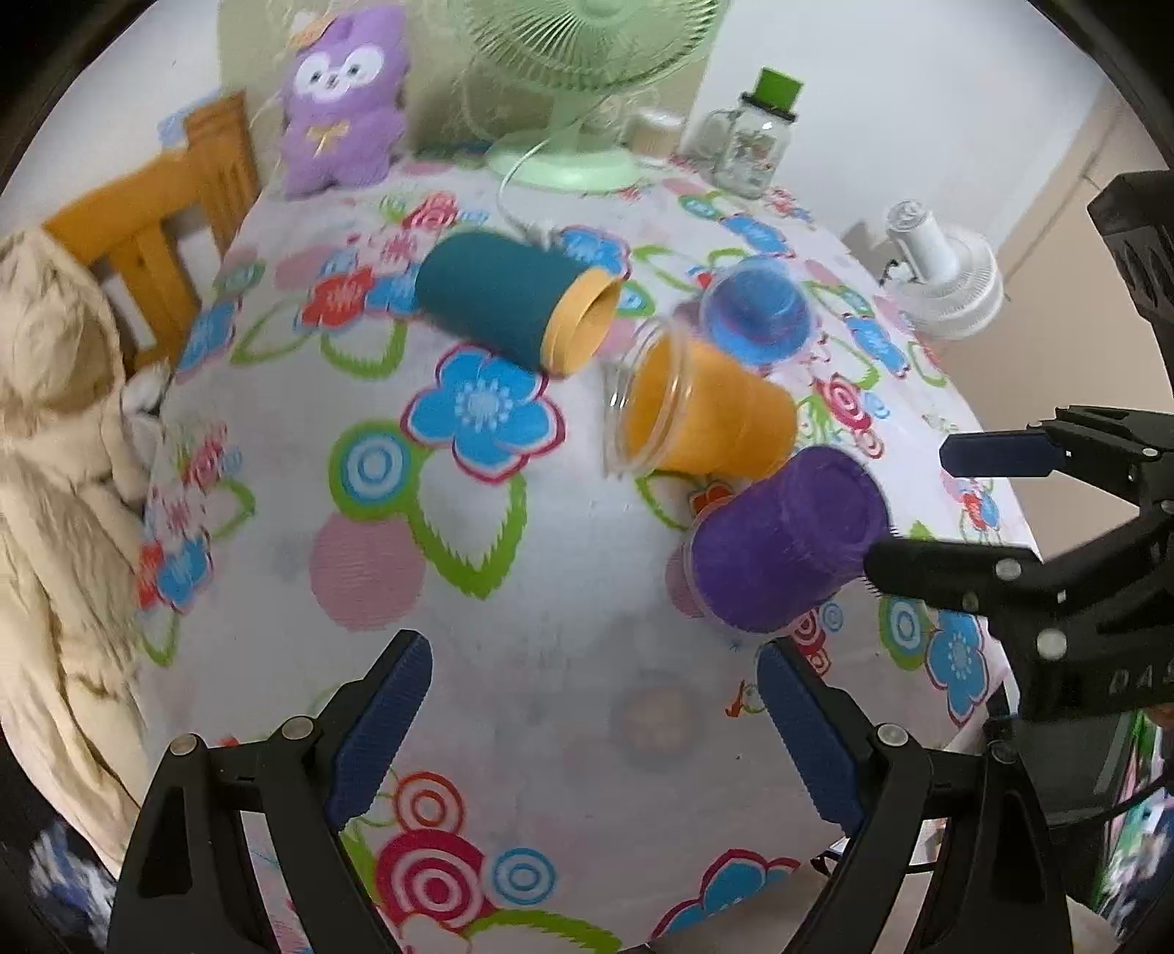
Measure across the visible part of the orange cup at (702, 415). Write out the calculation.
Real size ≈ 6.1 cm
Opposite edges: (699, 474), (707, 343)
Size in pixels = √((707 - 699)² + (474 - 343)²) = 131 px
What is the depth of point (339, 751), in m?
0.07
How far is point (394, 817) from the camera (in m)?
0.14
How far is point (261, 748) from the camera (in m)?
0.06
